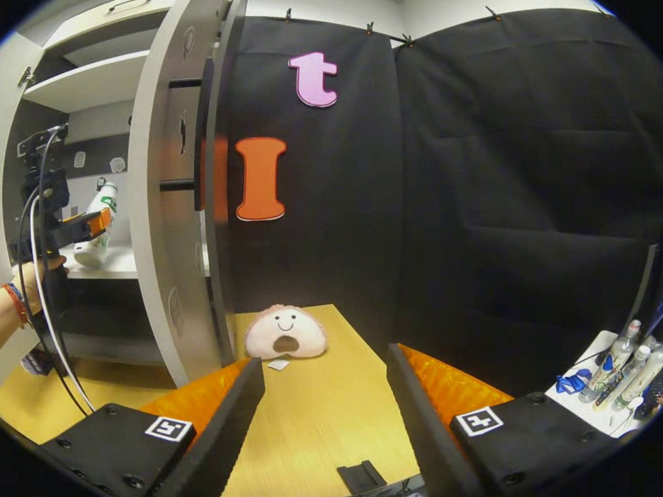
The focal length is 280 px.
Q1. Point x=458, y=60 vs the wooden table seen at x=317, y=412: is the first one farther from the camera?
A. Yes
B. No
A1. A

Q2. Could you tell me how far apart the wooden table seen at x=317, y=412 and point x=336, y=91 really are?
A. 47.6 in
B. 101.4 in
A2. A

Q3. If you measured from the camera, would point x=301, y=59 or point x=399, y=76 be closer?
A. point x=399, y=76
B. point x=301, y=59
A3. B

